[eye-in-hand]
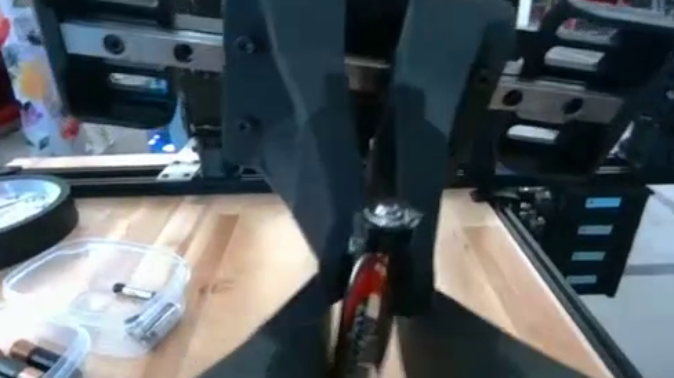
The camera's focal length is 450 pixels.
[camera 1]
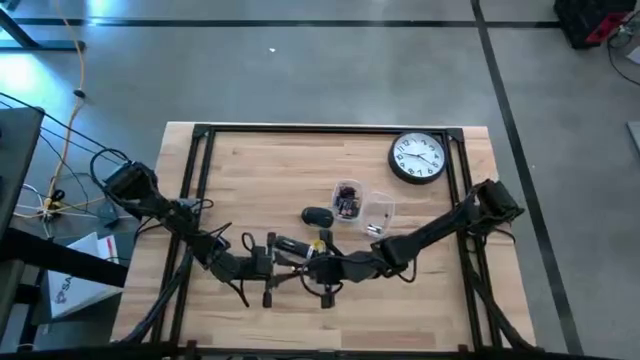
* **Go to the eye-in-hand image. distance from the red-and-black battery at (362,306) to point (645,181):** 68.6 centimetres
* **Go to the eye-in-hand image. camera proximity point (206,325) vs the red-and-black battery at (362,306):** the red-and-black battery at (362,306)
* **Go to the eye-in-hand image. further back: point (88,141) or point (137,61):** point (88,141)
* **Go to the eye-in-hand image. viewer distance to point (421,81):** 12.2 centimetres
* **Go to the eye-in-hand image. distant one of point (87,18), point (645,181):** point (645,181)
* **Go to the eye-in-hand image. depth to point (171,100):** 15.0 centimetres
